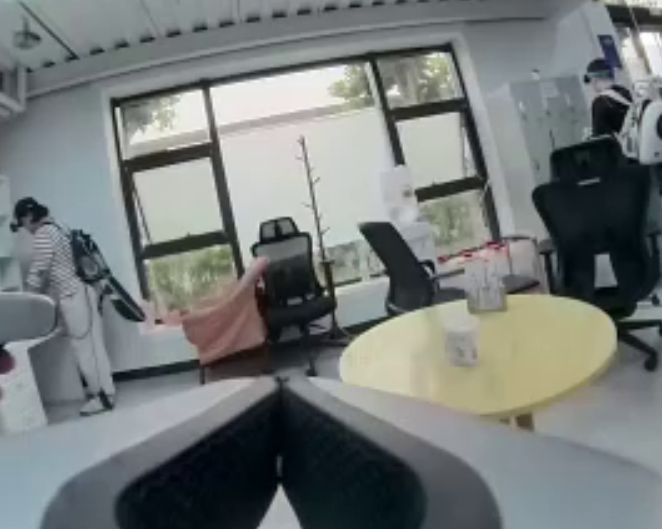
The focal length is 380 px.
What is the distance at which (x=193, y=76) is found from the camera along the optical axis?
304.6 cm

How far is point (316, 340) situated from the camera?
3.016 meters

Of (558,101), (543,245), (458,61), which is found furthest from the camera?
(458,61)

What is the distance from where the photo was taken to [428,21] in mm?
3151

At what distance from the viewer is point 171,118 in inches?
125.46

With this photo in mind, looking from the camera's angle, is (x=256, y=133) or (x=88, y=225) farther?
(x=256, y=133)

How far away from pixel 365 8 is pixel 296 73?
0.924m

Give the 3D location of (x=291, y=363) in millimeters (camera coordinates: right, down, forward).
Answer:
(-288, 744, 2827)

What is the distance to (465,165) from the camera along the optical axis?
3.805m

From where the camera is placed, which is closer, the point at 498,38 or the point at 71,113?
the point at 71,113

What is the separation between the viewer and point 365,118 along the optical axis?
3.552 metres

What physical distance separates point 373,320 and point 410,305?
1317 mm

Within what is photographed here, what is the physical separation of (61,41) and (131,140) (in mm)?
1129

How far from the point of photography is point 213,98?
324.1cm

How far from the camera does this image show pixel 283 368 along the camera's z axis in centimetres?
276.0

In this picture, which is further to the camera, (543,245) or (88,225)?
(88,225)

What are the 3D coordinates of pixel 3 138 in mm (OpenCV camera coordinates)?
(-3064, -1088, 2617)

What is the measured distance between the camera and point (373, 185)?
142.33 inches

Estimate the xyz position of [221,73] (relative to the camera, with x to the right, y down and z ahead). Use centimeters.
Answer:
(-101.9, -179.7, 315.0)

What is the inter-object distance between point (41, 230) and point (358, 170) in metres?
2.790

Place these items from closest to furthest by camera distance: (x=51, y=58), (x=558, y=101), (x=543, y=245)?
(x=543, y=245) < (x=51, y=58) < (x=558, y=101)

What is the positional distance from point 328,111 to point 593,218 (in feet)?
8.613

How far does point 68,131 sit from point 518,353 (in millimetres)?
3659
